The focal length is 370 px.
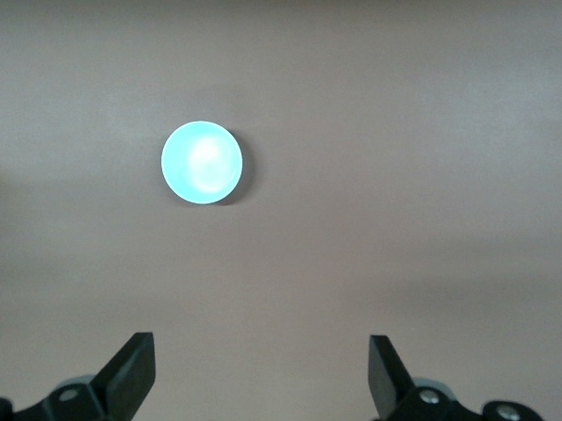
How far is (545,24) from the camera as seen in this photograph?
0.519m

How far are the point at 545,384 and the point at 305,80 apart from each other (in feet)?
2.045

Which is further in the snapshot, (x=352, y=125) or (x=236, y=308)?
(x=236, y=308)

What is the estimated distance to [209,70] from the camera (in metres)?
0.559

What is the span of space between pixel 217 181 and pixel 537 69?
508mm

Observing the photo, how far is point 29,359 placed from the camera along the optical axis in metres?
0.636

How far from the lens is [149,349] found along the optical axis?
5.72 inches

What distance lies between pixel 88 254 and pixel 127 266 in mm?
69

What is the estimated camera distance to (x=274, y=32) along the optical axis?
0.546 metres

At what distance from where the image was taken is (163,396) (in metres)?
0.628

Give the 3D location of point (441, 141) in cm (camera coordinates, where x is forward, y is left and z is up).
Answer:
(54.7, -24.5, 10.5)

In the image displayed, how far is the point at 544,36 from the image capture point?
1.708 ft

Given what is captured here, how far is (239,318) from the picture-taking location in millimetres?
602

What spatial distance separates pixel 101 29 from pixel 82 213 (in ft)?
0.951

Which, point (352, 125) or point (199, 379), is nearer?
point (352, 125)

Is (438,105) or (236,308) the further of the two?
(236,308)

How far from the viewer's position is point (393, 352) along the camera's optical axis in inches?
5.02

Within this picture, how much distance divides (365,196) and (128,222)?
1.253ft

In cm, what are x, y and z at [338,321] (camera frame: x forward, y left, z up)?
(59.1, -9.3, -18.1)

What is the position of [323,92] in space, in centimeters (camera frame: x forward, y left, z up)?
(55.1, -6.5, 17.9)

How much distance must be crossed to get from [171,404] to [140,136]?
0.457 meters
